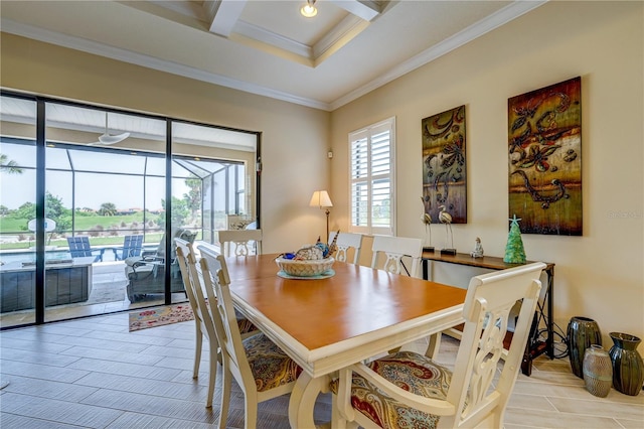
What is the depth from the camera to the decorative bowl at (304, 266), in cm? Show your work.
Edges: (275, 262), (334, 262)
Physical size across the line of sight: about 35.6 cm
Size in the image = 334 - 275 = 59 px
Focal length: about 290 px
Distance = focal length * physical size / size in the image = 290 * 35.6 / 59 = 175.0 cm
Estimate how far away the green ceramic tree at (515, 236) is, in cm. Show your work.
Edges: (515, 215), (514, 264)
Physical size across the line of sight: about 37.6 cm
Size in the image = sqrt((515 - 514)^2 + (264 - 215)^2) = 49 px
Distance = focal length * physical size / size in the image = 290 * 37.6 / 49 = 222.5 cm
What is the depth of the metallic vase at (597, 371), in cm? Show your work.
Edges: (597, 345), (597, 397)
Physical size across the line of sight: about 31.2 cm
Size in the image = 397 - 345 = 52 px
Distance = focal length * physical size / size in the image = 290 * 31.2 / 52 = 174.0 cm
